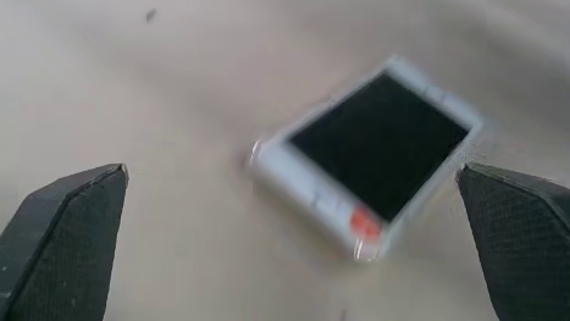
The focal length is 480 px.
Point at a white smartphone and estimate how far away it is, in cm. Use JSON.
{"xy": [363, 161], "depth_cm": 18.9}
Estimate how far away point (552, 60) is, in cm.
30.2
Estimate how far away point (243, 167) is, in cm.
17.7
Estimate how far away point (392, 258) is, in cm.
16.7
